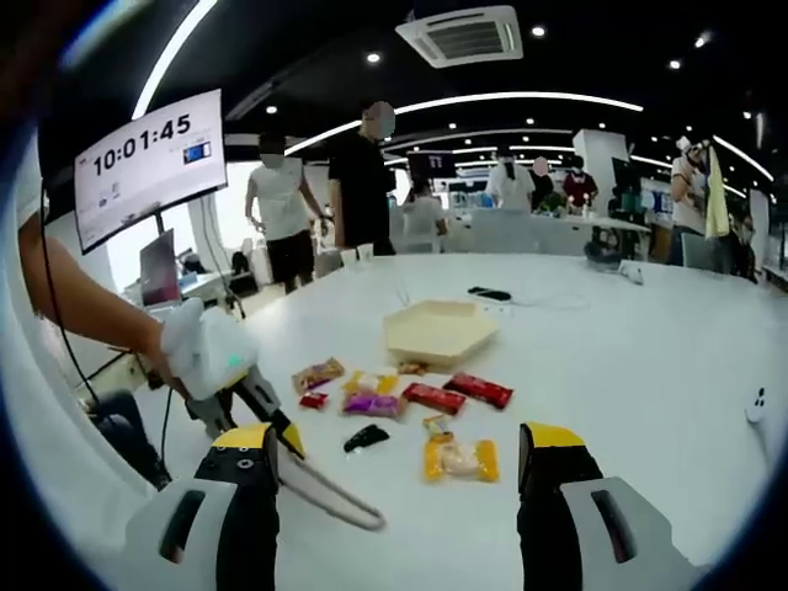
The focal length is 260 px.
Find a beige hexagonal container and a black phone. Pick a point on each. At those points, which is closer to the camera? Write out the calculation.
Beige hexagonal container: pixel (436, 333), depth ≈ 48.7 cm
Black phone: pixel (494, 294), depth ≈ 60.7 cm
Comparison: 48.7 < 60.7
Answer: beige hexagonal container
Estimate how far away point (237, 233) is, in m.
4.222
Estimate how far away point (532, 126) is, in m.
4.084
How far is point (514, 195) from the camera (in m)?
2.154
